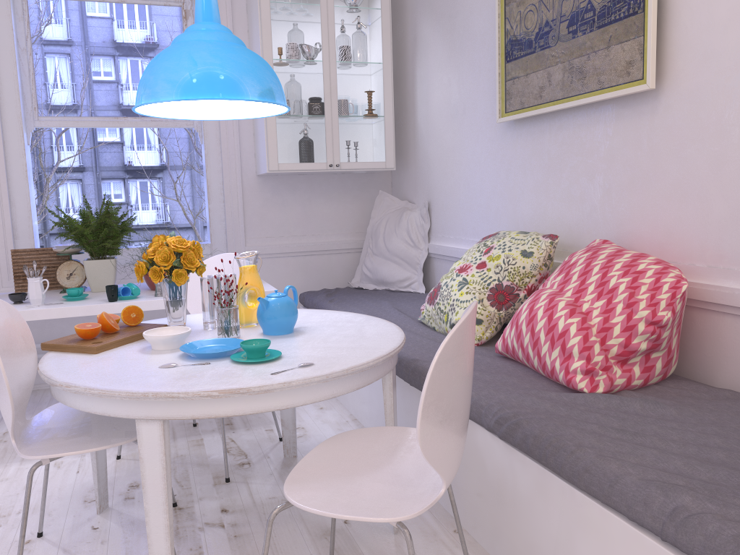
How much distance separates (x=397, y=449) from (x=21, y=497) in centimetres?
163

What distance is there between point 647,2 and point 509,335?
117 cm

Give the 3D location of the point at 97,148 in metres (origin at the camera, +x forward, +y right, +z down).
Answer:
(6.88, -2.93, -1.38)

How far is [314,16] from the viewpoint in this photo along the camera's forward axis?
379cm

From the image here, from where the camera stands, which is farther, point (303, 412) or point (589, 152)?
point (303, 412)

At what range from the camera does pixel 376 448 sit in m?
1.65

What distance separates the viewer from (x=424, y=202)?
157 inches

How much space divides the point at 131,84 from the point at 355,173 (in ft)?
5.02

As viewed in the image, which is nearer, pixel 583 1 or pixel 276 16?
pixel 583 1

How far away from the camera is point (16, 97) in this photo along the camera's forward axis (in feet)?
12.2

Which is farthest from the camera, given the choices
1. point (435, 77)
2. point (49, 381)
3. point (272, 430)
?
point (435, 77)

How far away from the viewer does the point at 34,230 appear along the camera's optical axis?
12.6 ft

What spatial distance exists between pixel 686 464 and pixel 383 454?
2.27ft

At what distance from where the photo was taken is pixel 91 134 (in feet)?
22.5

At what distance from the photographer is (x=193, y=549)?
2.01 meters

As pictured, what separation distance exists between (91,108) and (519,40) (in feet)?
8.65

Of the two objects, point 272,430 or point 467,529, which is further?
point 272,430

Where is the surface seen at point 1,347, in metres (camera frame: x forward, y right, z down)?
(1.86, -1.07, 0.20)

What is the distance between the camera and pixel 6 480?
256 cm

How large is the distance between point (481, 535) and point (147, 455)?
1.03 meters

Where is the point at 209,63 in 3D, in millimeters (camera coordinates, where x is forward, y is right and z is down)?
(2124, -531, -708)

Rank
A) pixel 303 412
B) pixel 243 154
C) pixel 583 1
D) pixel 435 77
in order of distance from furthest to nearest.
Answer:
1. pixel 243 154
2. pixel 435 77
3. pixel 303 412
4. pixel 583 1

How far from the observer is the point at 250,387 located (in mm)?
1566
